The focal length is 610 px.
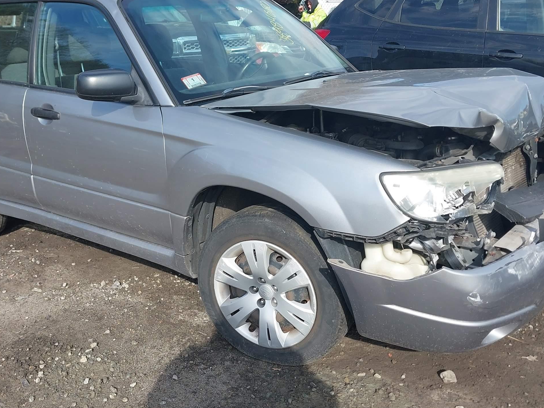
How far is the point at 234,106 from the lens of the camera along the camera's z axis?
301 centimetres

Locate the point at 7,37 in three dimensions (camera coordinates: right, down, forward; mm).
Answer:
(-1759, -1104, 3969)

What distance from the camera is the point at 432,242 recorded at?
2.49 m

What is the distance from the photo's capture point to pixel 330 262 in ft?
8.56

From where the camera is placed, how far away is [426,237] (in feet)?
8.15

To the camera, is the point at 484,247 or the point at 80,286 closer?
the point at 484,247

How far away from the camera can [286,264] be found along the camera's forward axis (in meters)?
2.83

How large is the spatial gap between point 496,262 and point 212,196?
4.51ft

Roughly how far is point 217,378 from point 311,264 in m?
0.77

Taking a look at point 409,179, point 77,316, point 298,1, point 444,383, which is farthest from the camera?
point 298,1

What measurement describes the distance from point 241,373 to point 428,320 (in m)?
0.99

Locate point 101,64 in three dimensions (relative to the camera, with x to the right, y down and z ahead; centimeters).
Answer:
(-97, -79, 344)

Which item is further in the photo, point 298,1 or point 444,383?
point 298,1

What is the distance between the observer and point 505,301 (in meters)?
2.52

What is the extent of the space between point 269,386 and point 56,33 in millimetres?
2435

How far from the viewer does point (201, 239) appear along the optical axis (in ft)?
10.7

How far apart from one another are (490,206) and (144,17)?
81.8 inches

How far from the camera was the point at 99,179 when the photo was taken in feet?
11.4

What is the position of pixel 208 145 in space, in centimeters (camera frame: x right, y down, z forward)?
(-30, -28, 293)

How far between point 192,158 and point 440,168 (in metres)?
1.17

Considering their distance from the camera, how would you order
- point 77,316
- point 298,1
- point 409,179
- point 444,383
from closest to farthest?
1. point 409,179
2. point 444,383
3. point 77,316
4. point 298,1

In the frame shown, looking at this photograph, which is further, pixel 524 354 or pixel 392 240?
pixel 524 354

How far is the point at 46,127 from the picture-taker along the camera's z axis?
3612mm
